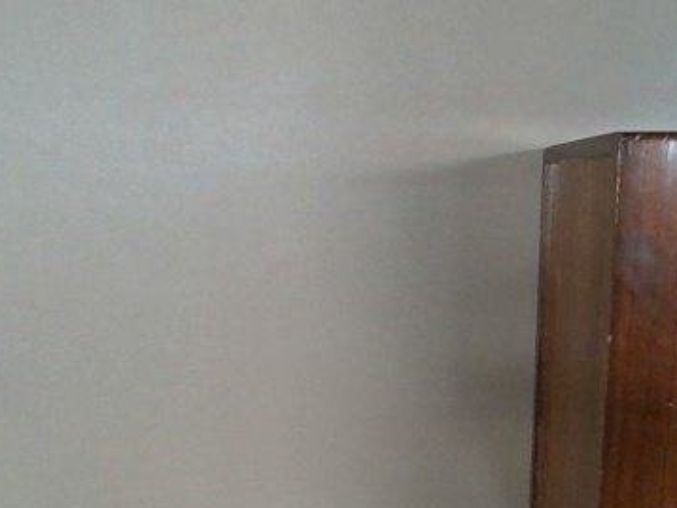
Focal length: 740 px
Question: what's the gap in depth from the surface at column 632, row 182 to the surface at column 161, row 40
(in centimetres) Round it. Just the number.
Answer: 22

